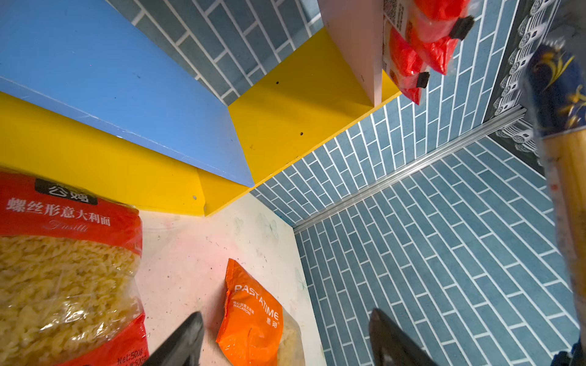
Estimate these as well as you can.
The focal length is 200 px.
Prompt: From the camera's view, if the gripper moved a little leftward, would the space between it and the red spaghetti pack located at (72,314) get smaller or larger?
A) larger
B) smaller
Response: B)

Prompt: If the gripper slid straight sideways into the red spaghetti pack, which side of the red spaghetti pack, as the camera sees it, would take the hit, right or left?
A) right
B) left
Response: A)

